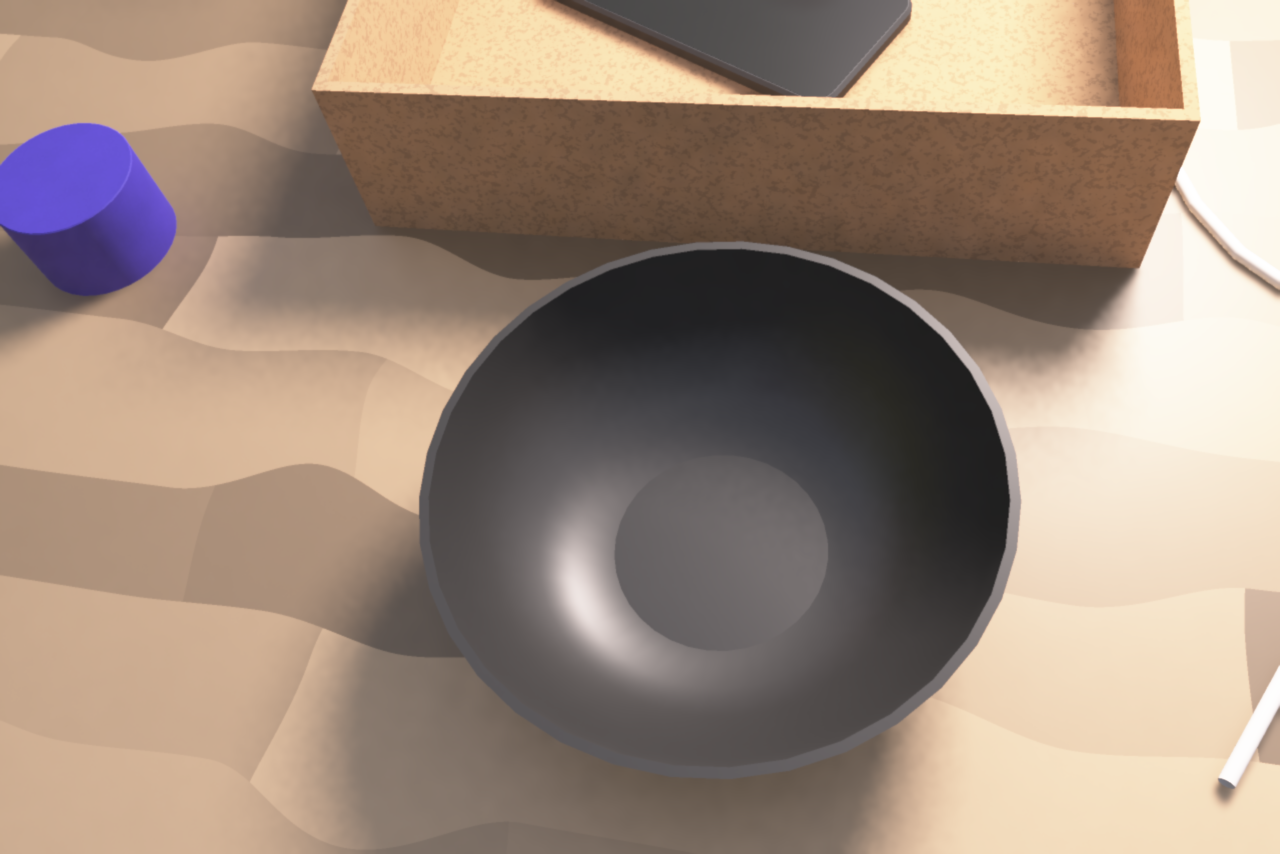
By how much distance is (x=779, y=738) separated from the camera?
13.06 inches

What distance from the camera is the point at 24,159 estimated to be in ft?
1.53

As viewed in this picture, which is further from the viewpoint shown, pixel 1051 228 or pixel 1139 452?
pixel 1051 228

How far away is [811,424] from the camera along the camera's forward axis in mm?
401

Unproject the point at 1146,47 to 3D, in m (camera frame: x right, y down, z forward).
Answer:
(0.186, -0.140, 0.428)

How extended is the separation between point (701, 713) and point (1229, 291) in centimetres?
24.7

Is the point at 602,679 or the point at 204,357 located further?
the point at 204,357

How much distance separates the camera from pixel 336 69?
1.397 ft

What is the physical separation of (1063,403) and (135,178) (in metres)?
0.36

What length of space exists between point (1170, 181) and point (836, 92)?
142mm

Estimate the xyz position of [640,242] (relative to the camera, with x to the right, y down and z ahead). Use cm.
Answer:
(0.0, -7.3, 46.2)

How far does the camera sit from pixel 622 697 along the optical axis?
1.161 ft

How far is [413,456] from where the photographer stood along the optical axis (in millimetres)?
424

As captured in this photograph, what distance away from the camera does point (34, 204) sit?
454 mm

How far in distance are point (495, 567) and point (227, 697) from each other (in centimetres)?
10.2

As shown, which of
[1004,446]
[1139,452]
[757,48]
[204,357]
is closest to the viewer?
[1004,446]

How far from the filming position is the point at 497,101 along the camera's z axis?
16.07 inches
